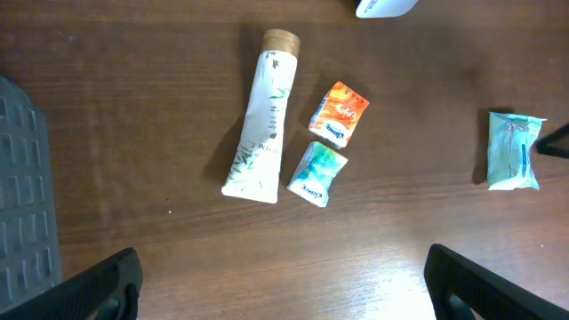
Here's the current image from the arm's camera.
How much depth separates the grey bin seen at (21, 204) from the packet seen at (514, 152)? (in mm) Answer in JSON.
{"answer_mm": 173}
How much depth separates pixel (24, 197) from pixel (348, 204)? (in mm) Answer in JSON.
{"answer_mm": 146}
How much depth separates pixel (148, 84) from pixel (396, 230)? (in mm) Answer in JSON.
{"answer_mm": 63}
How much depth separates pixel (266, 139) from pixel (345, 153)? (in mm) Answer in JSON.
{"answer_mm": 65}
